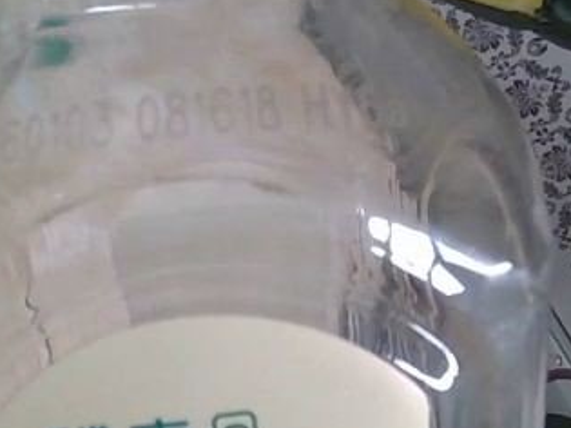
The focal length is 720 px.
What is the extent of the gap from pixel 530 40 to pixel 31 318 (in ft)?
1.76

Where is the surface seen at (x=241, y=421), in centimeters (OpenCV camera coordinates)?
(-0.3, 1.5, 5.2)

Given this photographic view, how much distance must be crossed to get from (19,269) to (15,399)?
1.0cm

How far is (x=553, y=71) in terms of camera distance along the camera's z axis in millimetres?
540

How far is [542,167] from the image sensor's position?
577 mm

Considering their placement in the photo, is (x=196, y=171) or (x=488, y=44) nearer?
(x=196, y=171)

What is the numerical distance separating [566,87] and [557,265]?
153mm

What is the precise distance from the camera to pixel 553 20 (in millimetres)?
97

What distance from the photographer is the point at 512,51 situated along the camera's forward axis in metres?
0.55

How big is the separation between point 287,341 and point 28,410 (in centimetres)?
2.0

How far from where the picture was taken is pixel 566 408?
1.944 ft

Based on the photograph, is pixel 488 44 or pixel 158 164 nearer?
pixel 158 164

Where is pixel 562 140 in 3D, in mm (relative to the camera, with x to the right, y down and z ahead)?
(212, -55, 560)

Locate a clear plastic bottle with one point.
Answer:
(218,301)

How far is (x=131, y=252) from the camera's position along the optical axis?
0.06 m

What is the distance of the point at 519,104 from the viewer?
0.56 meters

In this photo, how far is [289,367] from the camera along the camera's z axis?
5.2 centimetres
